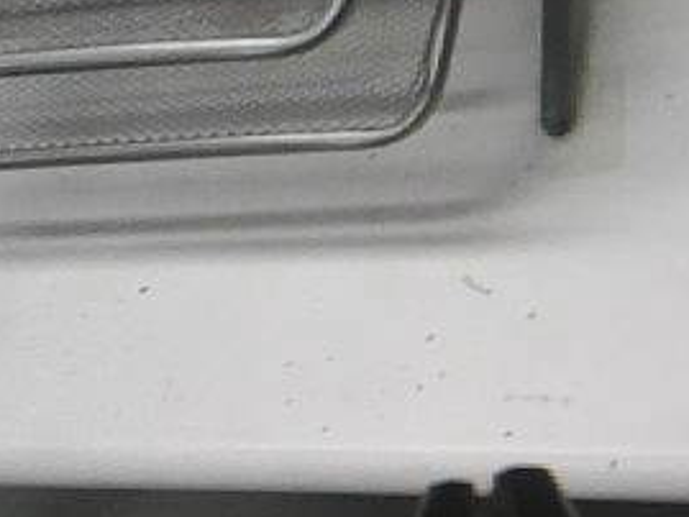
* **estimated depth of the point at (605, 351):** 0.36m
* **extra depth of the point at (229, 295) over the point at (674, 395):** 0.07m
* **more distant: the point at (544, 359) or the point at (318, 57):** the point at (318, 57)
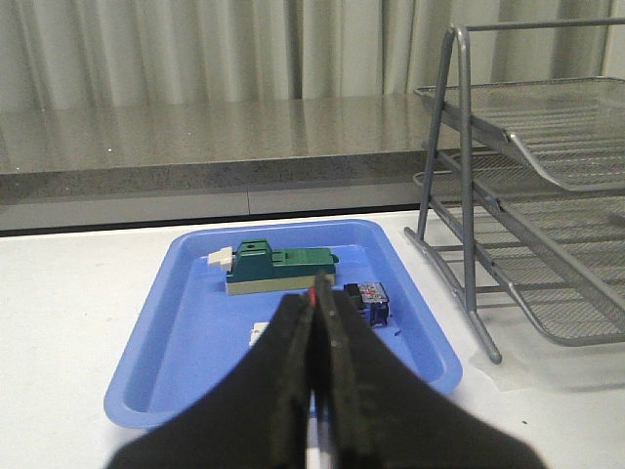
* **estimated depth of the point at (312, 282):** 0.53m
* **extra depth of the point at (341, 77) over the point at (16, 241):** 0.62m
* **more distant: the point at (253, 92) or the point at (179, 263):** the point at (253, 92)
